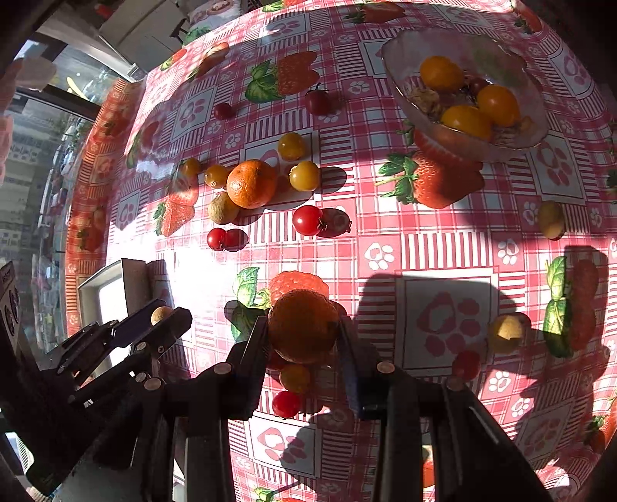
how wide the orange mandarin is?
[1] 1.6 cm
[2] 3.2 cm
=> 2
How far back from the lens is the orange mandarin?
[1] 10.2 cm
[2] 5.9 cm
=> 1
